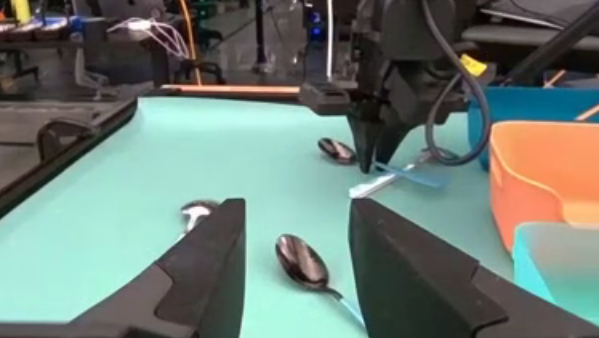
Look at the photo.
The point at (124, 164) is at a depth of 24 inches.
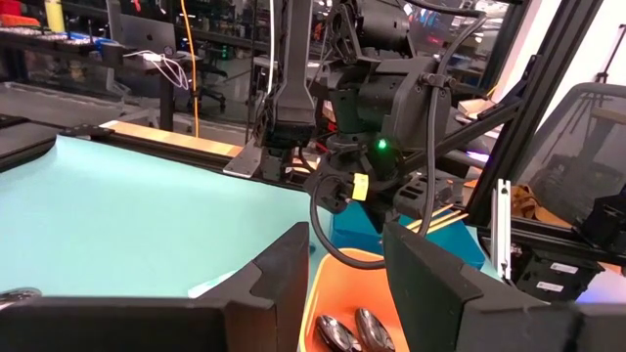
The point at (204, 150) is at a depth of 24 inches.
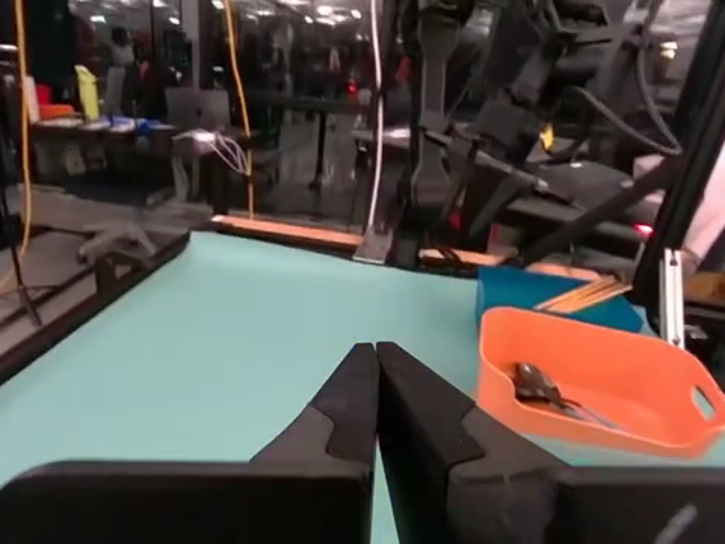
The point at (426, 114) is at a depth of 29 inches.
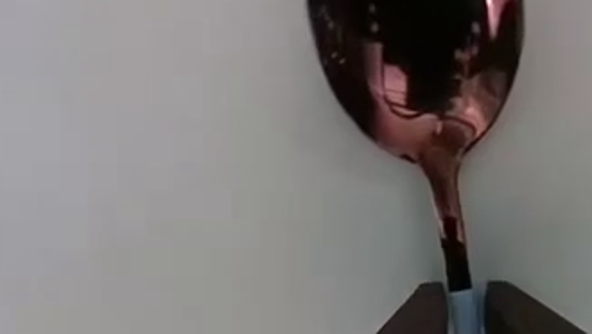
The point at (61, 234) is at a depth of 5 inches.
